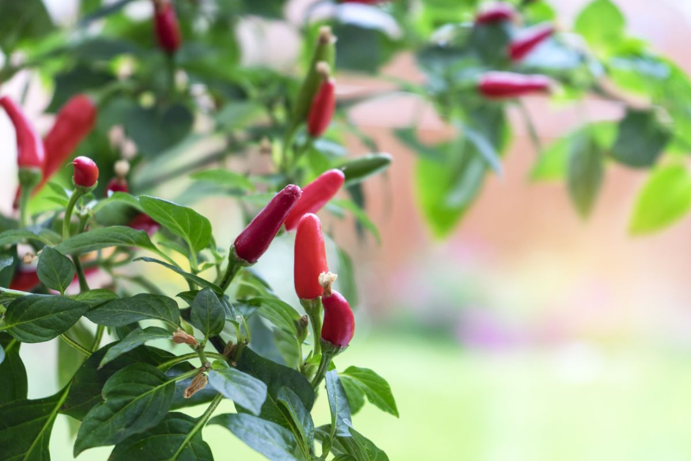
**Tell me the distance from the viewpoint to the green leaf located at [126, 406]. In m, please.**
0.320

**Work out how far the red chili pepper located at [310, 257] is from the camera's viewpoint. In m, please.**
0.363

**Assess if the spot at pixel [86, 180] is at a larger distance from the camera than the spot at pixel [250, 393]. Answer yes or no.**
yes

**What is the true 3D distance from the red chili pepper located at [310, 257] to the green leaf located at [126, 406] in m?**
0.082

**How far into the scene is the spot at pixel [314, 254], counting from the camera in m?**
0.363

**Give the depth of the spot at pixel [49, 307] relative to the camera. In m, please.**
0.338

